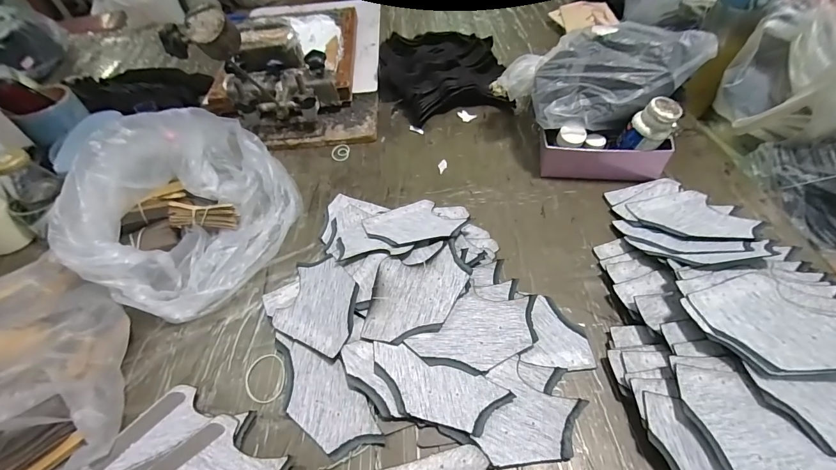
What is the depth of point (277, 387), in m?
0.404
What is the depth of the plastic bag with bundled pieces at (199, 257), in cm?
48.1
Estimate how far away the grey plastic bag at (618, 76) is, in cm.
51.1
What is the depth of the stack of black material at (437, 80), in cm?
71.5
